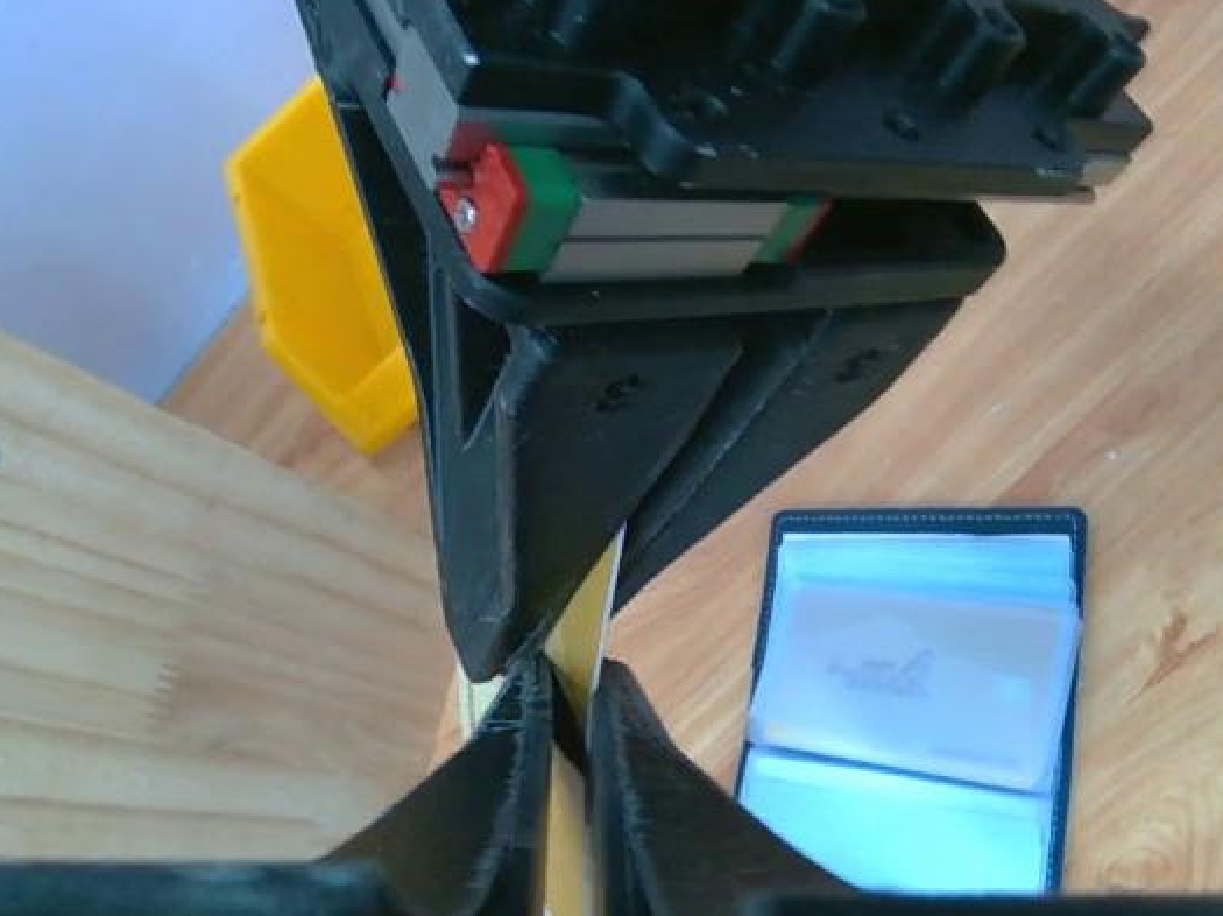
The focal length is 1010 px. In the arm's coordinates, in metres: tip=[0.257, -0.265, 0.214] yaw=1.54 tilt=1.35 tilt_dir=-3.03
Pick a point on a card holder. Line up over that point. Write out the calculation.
Card holder: at (902, 772)
Spot straight below the gripper: (572, 680)
Offset right in the image ≈ -0.007 m, after correcting for the viewing angle (in raw pixels, the point is right of the landing spot)
Offset up in the image ≈ 0.022 m, after correcting for the viewing angle (in raw pixels, the point is below the landing spot)
Image right, in the arm's axes = (cos(yaw), sin(yaw)) = (cos(1.54), sin(1.54)) = (0.031, 1.000)
Image up, in the arm's axes = (-sin(yaw), cos(yaw)) = (-1.000, 0.031)
Move = offset right * image right + offset up * image up = -0.007 * (0.031, 1.000) + 0.022 * (-1.000, 0.031) = (-0.022, -0.006) m
New position = tip + move = (0.257, -0.265) + (-0.022, -0.006) = (0.235, -0.271) m
Distance to move = sqrt((-0.022)^2 + (-0.006)^2) = 0.023 m
Lined up already (within 0.02 m)? 0.023 >= 0.02, so no
